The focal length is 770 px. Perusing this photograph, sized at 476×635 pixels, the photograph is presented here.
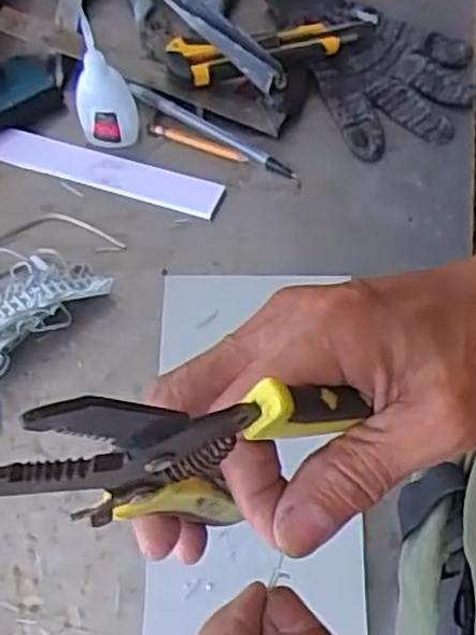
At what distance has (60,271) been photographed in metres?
0.572

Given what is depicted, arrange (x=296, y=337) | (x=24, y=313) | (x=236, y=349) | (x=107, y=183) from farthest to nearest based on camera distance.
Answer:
(x=107, y=183)
(x=24, y=313)
(x=236, y=349)
(x=296, y=337)

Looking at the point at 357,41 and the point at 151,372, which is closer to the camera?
the point at 151,372

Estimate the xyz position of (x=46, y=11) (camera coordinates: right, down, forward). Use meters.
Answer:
(-0.168, -0.266, 0.719)

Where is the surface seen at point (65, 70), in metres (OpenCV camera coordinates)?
(-0.143, -0.203, 0.673)

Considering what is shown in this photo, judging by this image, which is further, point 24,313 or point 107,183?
point 107,183

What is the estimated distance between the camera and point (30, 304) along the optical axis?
1.756ft

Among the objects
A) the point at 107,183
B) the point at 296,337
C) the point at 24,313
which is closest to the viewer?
the point at 296,337

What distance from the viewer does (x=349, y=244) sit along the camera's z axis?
1.952ft

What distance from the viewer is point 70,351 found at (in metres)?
0.558

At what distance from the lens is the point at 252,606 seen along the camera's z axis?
0.225 metres

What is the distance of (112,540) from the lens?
0.487 metres

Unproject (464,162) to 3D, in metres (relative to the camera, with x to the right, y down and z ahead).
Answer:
(0.180, -0.121, 0.622)

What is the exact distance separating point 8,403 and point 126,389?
0.269 ft

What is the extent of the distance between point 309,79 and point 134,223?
0.623ft

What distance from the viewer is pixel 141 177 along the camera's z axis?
0.615 m

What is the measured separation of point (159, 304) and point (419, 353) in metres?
0.365

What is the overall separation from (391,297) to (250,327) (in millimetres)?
46

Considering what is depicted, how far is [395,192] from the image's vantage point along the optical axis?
61.4 cm

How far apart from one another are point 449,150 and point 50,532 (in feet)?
1.378

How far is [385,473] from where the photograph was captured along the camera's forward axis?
0.756 ft

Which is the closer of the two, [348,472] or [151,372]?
[348,472]

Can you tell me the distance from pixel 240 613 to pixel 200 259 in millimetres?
389
